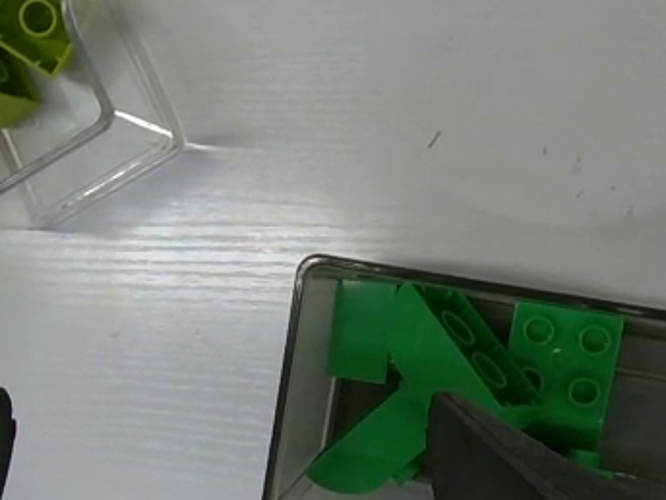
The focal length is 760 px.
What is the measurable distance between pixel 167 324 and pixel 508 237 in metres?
0.128

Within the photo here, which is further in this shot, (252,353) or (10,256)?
(10,256)

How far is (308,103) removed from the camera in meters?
0.279

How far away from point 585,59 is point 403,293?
10.2cm

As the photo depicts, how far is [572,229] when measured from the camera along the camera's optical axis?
0.857ft

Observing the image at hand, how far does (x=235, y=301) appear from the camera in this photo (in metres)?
0.282

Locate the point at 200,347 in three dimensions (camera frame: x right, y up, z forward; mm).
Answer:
(-51, -37, 285)

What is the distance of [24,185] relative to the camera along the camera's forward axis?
300 millimetres

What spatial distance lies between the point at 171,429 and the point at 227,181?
9.8 centimetres

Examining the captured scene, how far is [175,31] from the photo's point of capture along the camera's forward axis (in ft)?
0.947

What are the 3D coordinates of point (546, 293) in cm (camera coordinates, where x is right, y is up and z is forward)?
(7.0, -1.5, 26.1)

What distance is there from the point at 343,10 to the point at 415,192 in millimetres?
69

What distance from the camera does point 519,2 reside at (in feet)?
0.872

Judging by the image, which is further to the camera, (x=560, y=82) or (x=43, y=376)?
(x=43, y=376)

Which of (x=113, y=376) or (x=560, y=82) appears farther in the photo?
(x=113, y=376)

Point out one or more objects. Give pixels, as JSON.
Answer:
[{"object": "smoky grey tub", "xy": [285, 433]}, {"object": "clear tub", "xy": [119, 113]}]

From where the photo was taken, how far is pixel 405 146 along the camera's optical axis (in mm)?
272

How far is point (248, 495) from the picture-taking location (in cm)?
28.0
